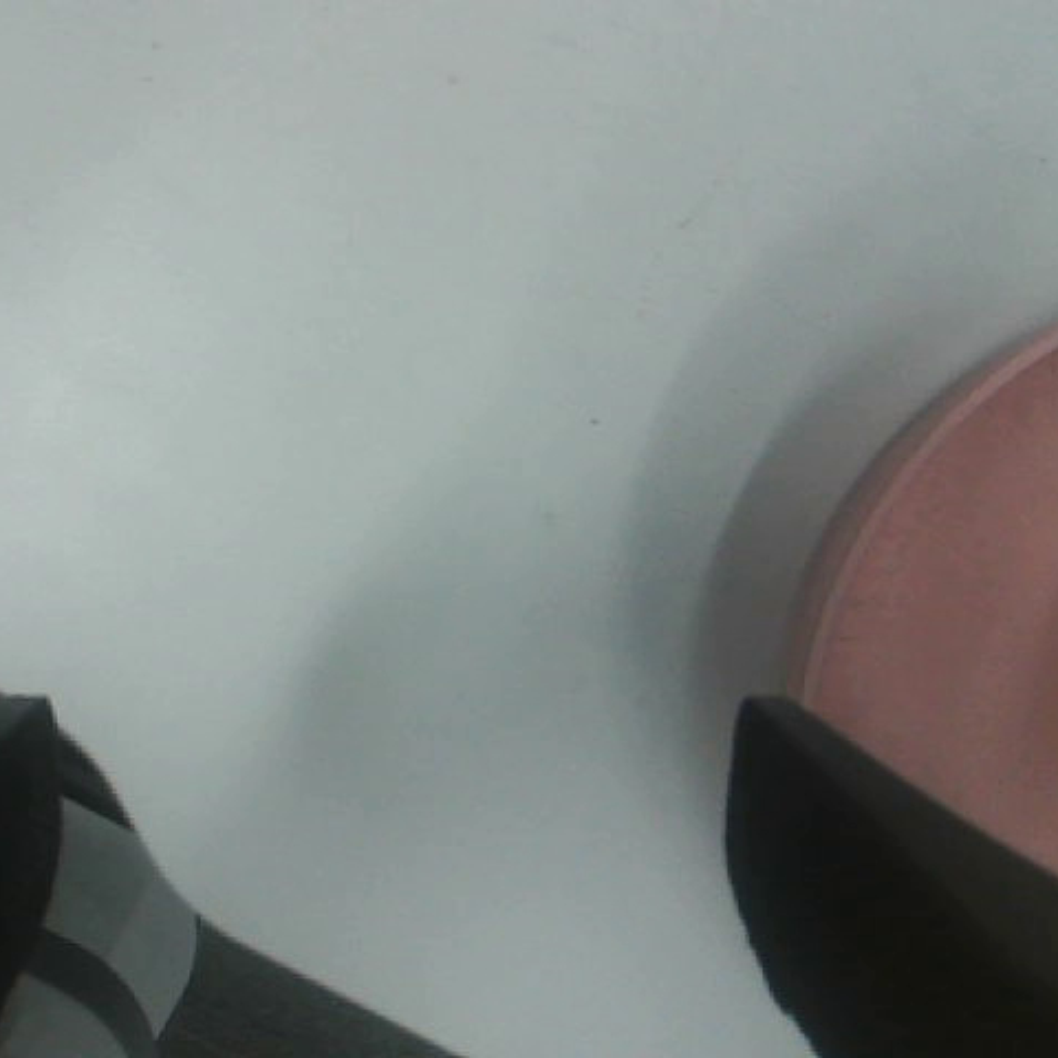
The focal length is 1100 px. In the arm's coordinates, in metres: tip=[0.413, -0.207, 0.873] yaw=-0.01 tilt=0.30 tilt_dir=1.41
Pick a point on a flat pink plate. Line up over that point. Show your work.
Flat pink plate: pixel (973, 598)
Spot straight below the gripper: (360, 589)
Gap right in the image ≈ 0.137 m
Gap up in the image ≈ -0.002 m
Image right, in the arm's axes = (cos(yaw), sin(yaw)) = (cos(-0.01), sin(-0.01)) = (1.000, -0.010)
Image up, in the arm's axes = (-sin(yaw), cos(yaw)) = (0.010, 1.000)
Move = gap right × image right + gap up × image up = 0.137 × (1.000, -0.010) + (-0.002) × (0.010, 1.000) = (0.137, -0.003) m
Goal = tip + move = (0.413, -0.207) + (0.137, -0.003) = (0.550, -0.210) m
Distance to move = √(0.137² + (-0.003)²) = 0.137 m
Lined up before moving (within 0.02 m)? 0.137 ≥ 0.02, so no
